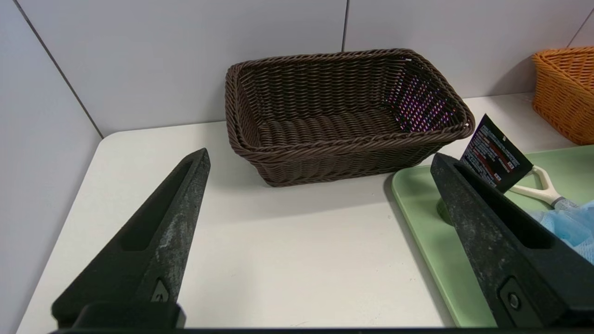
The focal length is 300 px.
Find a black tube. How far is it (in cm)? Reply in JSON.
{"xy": [494, 155], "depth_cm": 30.1}
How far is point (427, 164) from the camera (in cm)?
42.3
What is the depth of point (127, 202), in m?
0.400
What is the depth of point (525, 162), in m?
0.269
